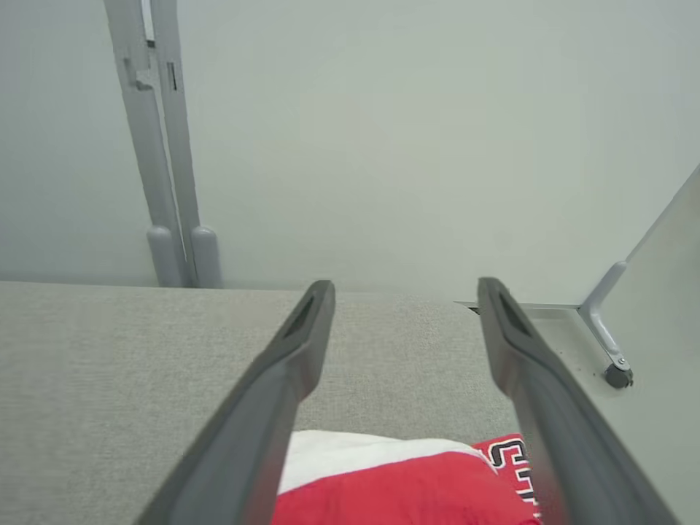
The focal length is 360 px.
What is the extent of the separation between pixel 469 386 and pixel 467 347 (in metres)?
0.06

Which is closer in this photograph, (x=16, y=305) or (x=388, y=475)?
(x=388, y=475)

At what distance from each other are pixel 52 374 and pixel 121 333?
0.06m

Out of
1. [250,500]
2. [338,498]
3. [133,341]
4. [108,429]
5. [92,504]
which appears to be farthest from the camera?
[133,341]

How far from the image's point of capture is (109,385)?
30.3 cm

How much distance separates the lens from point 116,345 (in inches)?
13.30

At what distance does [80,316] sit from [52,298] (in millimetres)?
39

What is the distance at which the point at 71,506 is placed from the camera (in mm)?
233

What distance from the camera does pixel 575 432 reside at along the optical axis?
57mm

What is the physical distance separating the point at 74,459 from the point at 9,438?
0.05 metres

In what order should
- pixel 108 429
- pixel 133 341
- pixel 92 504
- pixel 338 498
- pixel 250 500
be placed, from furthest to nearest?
1. pixel 133 341
2. pixel 108 429
3. pixel 92 504
4. pixel 338 498
5. pixel 250 500

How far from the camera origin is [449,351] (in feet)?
1.24

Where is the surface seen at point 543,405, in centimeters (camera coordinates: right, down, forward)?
(3.7, 2.7, 6.4)

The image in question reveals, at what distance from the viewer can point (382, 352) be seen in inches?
14.31

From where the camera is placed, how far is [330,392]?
0.32m

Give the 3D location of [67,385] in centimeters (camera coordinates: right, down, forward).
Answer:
(-21.9, 9.6, 30.0)

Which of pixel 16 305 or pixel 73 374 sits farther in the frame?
pixel 16 305

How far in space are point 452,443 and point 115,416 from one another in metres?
0.24

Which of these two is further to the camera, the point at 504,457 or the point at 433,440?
the point at 504,457

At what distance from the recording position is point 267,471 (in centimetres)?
6.6

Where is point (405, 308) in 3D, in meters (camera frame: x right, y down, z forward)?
(0.067, 0.056, 0.430)

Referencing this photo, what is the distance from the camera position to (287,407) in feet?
0.25
